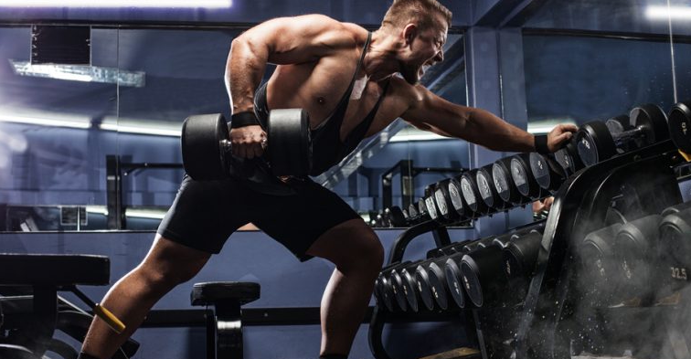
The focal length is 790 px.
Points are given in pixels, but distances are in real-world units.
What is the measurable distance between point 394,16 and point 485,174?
1.06 metres

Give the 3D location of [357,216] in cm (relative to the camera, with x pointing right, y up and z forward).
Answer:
(4, -12, 254)

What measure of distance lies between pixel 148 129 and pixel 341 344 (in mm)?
2608

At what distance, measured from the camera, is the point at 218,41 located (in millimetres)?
4731

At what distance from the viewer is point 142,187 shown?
4.62m

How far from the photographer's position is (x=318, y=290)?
4.37 m

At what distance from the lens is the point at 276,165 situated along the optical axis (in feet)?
7.02

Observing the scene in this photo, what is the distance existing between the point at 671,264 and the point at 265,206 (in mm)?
1155

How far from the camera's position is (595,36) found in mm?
4144

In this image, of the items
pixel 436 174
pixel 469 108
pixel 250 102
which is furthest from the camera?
pixel 436 174

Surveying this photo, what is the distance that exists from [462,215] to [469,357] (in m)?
0.73

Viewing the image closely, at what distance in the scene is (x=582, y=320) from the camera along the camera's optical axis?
2776 mm

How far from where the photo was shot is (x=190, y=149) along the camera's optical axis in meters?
2.14

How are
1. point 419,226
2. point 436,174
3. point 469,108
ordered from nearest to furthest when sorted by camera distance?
point 469,108 → point 419,226 → point 436,174

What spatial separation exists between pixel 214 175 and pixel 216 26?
2671 millimetres

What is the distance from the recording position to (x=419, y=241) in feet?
14.8

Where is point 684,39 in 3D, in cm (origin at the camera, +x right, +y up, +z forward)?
(140, 58, 325)

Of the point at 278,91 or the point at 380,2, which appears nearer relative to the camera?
the point at 278,91

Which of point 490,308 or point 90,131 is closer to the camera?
point 490,308

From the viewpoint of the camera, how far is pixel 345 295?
2.47m

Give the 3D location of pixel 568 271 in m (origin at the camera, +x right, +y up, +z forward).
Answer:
(0.62, -0.26, 2.20)

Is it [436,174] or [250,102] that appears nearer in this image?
[250,102]

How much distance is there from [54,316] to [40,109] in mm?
3398
